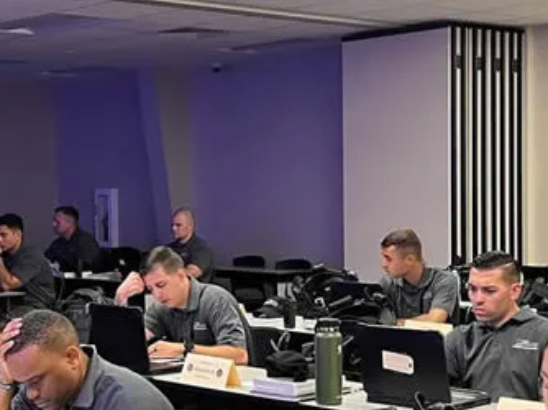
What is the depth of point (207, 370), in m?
5.031
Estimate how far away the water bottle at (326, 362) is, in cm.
448.4
